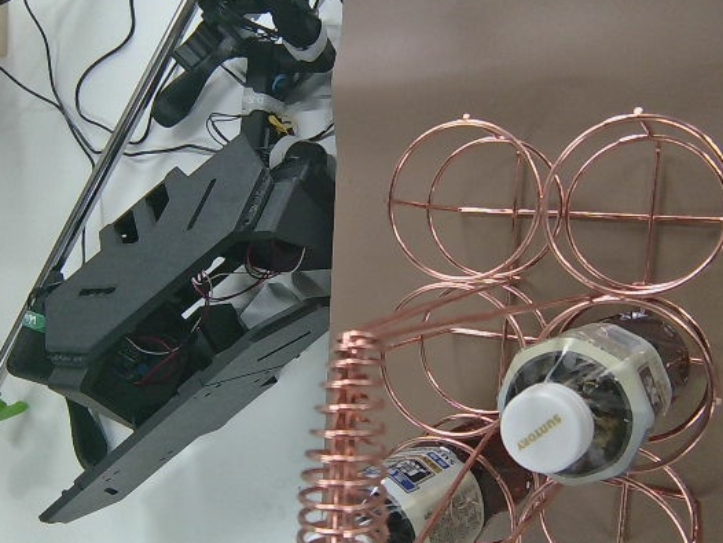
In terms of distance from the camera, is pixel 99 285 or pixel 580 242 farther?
pixel 99 285

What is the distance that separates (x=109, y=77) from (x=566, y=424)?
0.720m

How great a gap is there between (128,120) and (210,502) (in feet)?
1.405

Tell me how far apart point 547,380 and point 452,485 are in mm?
86

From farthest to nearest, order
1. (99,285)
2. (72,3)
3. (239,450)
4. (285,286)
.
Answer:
1. (72,3)
2. (239,450)
3. (285,286)
4. (99,285)

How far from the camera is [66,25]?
80.8 centimetres

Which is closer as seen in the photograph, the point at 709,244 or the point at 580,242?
the point at 709,244

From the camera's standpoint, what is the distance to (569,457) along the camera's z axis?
0.232 metres

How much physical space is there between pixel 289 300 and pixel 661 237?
357 millimetres

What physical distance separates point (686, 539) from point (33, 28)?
903mm

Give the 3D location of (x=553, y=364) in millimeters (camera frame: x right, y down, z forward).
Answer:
(77, 38, 254)

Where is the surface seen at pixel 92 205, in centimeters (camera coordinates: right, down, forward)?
(-29.6, -7.3, 71.8)

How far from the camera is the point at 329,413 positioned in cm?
23.3

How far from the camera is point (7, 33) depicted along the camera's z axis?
2.814 feet

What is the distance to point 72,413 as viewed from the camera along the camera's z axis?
0.770 m

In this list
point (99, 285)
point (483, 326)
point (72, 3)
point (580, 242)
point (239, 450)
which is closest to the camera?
point (580, 242)

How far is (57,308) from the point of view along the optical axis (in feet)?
1.881

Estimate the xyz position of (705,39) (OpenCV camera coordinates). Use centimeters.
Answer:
(21.0, -14.2, 38.8)

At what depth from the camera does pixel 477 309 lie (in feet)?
1.504

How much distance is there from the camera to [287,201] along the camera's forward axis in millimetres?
509

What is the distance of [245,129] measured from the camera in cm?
62.4

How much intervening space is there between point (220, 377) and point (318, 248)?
133 mm

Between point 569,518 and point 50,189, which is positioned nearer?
point 569,518
